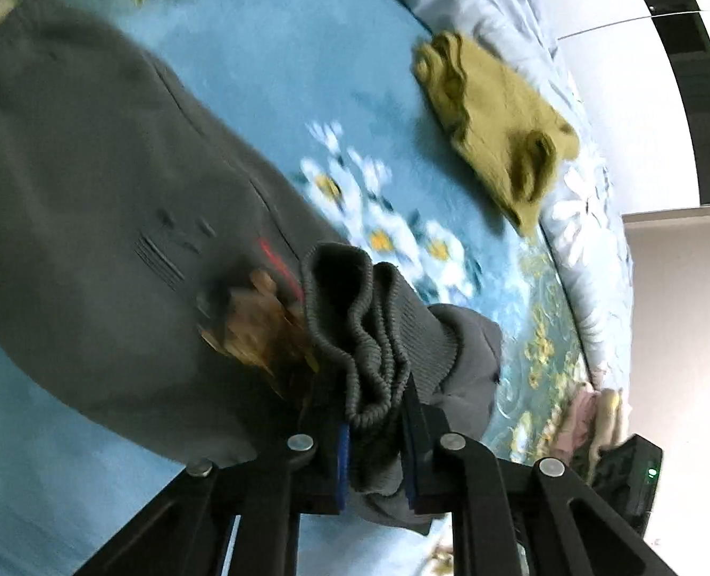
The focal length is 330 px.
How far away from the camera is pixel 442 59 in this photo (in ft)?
1.090

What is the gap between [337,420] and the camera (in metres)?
0.089

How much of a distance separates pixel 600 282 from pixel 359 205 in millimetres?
621

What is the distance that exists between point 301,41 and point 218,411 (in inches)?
12.39

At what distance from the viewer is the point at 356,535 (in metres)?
0.235

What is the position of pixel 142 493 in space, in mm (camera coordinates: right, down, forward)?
(-138, 130, 143)

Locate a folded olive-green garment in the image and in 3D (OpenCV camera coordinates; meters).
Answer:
[499, 123], at (0.168, -0.197, 0.323)

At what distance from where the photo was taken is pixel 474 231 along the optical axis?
0.379 m

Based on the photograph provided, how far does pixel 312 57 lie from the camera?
250 millimetres

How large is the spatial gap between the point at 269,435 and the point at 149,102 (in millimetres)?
200

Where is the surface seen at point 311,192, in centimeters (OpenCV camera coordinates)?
(-3.4, -7.5, 24.7)

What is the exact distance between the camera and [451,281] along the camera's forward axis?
342 millimetres

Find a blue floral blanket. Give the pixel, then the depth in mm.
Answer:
(265,64), 220 mm

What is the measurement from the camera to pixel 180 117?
5.24 inches

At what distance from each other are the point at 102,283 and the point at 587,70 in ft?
5.950

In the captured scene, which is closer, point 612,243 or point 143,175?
point 143,175

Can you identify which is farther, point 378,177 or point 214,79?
point 378,177

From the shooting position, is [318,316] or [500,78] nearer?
[318,316]

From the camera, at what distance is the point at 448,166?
0.357 m

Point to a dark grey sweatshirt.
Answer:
(78, 208)
